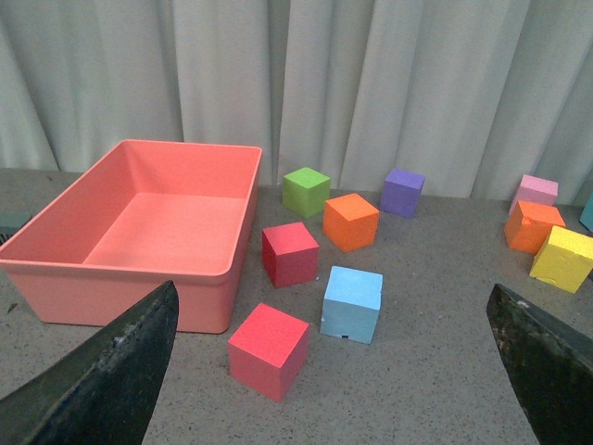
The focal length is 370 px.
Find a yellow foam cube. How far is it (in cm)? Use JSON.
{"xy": [562, 263], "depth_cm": 51.4}
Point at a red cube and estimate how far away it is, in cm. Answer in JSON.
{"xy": [269, 347], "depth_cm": 35.0}
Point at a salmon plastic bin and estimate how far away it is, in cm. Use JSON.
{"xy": [159, 212], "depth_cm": 64.3}
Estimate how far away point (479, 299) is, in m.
0.504
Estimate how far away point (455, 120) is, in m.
0.659
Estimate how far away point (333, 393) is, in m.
0.378
